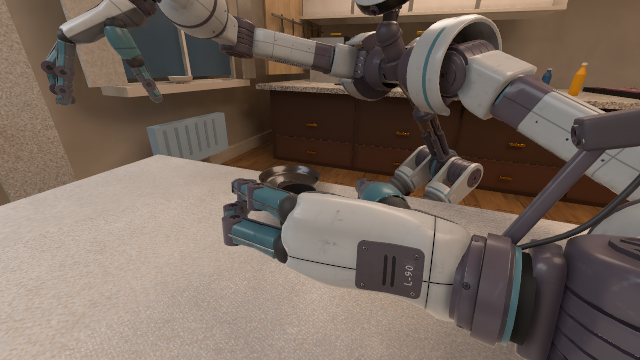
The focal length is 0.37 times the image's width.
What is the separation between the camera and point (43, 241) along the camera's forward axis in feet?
1.507

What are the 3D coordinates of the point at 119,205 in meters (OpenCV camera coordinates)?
(-0.455, 0.058, 0.580)

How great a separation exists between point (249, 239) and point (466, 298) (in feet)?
0.498

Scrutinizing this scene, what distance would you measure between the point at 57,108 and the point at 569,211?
3.945 m

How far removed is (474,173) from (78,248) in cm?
114.1

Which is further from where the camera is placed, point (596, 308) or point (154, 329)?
point (154, 329)

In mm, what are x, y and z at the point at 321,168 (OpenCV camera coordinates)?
(18, -134, 2979)

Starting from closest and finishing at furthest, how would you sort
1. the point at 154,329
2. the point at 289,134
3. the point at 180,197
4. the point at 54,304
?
1. the point at 154,329
2. the point at 54,304
3. the point at 180,197
4. the point at 289,134

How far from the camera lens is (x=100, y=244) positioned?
455mm

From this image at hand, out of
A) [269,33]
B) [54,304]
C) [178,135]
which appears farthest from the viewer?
[178,135]

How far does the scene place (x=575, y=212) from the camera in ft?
7.116

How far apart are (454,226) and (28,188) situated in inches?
78.02

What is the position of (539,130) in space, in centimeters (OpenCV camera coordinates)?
(41.7, -9.4, 48.5)

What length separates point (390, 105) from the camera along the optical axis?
251.6 cm

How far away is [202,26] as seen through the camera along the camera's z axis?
60.5 centimetres

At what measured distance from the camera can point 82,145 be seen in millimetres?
1821

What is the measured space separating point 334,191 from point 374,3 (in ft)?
1.645

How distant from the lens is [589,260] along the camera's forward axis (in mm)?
121

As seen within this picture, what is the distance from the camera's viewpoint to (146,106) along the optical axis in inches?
87.08

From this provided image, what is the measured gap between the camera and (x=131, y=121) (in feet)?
6.933

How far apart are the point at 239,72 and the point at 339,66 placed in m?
2.772

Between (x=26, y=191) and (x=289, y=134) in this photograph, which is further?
(x=289, y=134)

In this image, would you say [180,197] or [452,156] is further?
[452,156]
